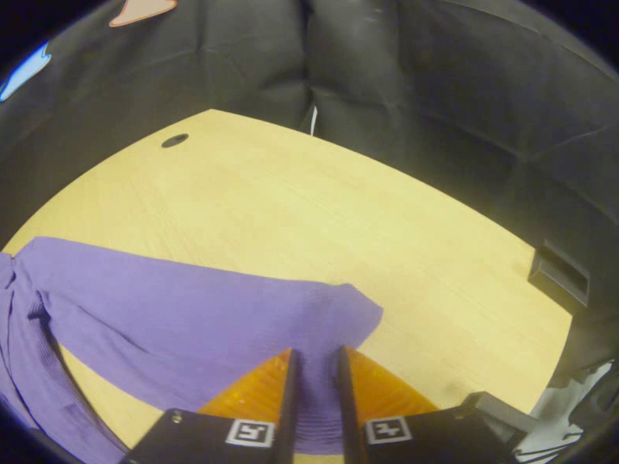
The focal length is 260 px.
Using depth, how far is the spot at (127,129) from the spot at (136,301), in cm?
As the crow flies, the spot at (127,129) to the spot at (136,301) is 48.8 cm.
Measure the straight-line distance from the spot at (331,363) to the spot at (144,238). In cm, please.
Between the spot at (331,363) and the spot at (144,238), the distance is 22.4 cm.
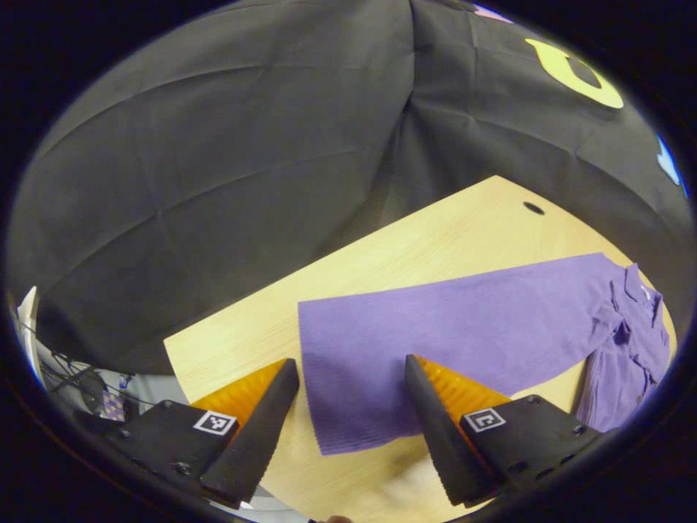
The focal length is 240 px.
Using depth, how far is the spot at (311,276) from the spot at (185,179), in cm?
As the crow flies, the spot at (311,276) to the spot at (185,179) is 48.7 cm.
Measure the straight-line distance from the spot at (388,168) to the spot at (452,192). In cm, please.
Between the spot at (388,168) and the spot at (452,192), the distance is 27.4 cm.
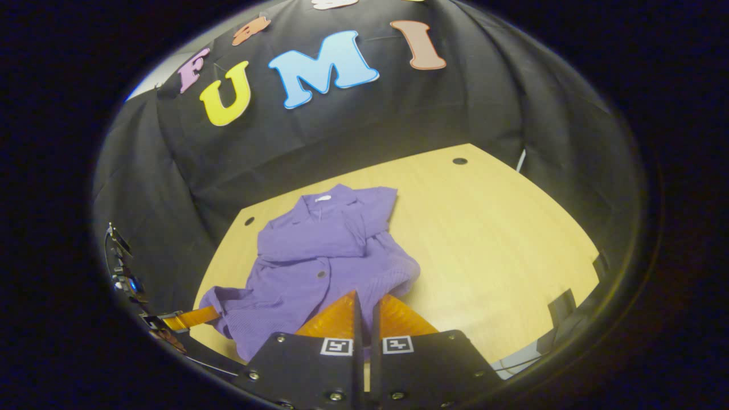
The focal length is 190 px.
Using depth, how far is the spot at (265,269) from the spot at (390,333), in cm?
As the crow flies, the spot at (265,269) to the spot at (390,333) is 42.0 cm.
Measure the straight-line distance from the spot at (373,179) to the spot at (465,115). In cm, please.
Between the spot at (373,179) and the spot at (465,115), the distance is 48.9 cm.
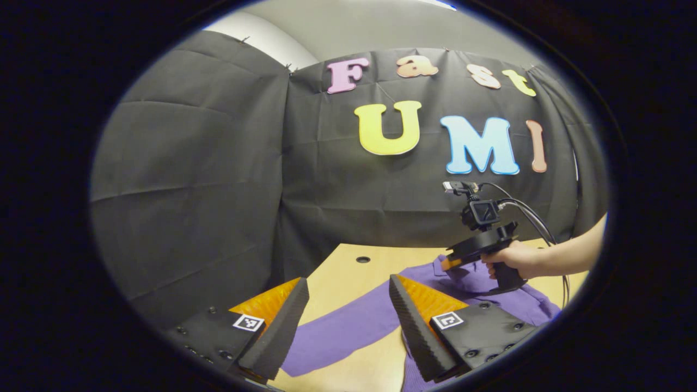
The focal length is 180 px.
Using depth, how far is the spot at (239,245) from the spot at (353,183), in cm?
As the crow flies, the spot at (239,245) to the spot at (353,183) is 68.9 cm.
Measure the straight-line distance from the spot at (386,296) to the spot at (411,173). In cm, please.
Between the spot at (386,296) and the spot at (411,173), the distance is 60.5 cm.
